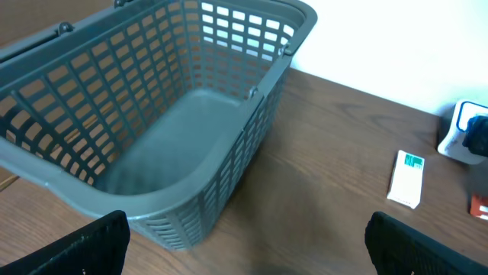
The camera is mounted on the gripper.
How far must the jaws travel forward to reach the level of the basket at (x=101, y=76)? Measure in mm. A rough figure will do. 338 mm
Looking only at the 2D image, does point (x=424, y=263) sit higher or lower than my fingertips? Lower
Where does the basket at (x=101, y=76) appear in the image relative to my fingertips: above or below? Above
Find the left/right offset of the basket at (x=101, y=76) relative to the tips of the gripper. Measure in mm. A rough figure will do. Left: 240 mm
